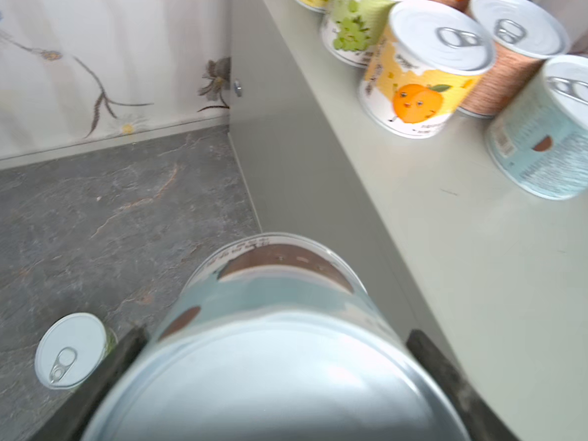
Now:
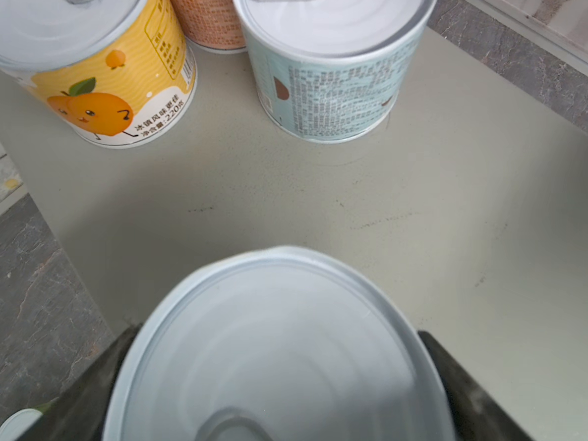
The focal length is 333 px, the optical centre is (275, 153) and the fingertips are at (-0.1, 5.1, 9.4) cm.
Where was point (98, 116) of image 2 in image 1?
[419, 107]
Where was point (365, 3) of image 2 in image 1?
out of view
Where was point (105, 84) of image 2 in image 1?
[449, 92]
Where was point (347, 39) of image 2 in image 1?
out of view
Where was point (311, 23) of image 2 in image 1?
out of view
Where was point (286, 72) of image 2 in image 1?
[567, 134]
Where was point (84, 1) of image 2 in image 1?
[453, 46]
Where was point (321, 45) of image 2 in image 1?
out of view
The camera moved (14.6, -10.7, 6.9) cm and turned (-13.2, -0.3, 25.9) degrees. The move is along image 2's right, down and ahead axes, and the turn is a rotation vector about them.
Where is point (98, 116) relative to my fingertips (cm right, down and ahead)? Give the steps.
Match in image 1: (419, 107)
Lens distortion: small
With the camera's turn undone = (419, 107) rotated by (13.2, 0.3, -25.9) degrees = (378, -39)
Parallax in x = 378 − 98 = 280 px
Pixels from centre = 378 − 275 = 103 px
Depth = (focal length × move right − pixels from centre × move ahead) / parallax = (333 × 14.6 − 103 × 6.9) / 280 = (4861.8 − 710.7) / 280 = 4151.1 / 280 = 14.8 cm
Right of the camera = (x − centre x) × depth / focal length = (98 − 275) × 14.8 / 333 = -7.9 cm
Down from the camera = (y − centre y) × depth / focal length = (116 − 153) × 14.8 / 333 = -1.6 cm
From the fingertips = (right, down, depth) − fingertips = (-7.9, -1.6, 14.8) − (-0.1, 5.1, 9.4) = (-7.8, -6.7, 5.4) cm
Between the fingers? no
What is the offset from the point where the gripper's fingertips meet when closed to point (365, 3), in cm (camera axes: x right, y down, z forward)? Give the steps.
Match in image 1: out of view, so can't triangulate
Depth ≈ 11.8 cm
Right of the camera ≈ 3.2 cm
Down from the camera ≈ -5.0 cm
From the fingertips = (right, down, depth) − fingertips = (3.2, -5.0, 11.8) − (-0.1, 5.1, 9.4) = (3.3, -10.1, 2.4) cm
Between the fingers? no
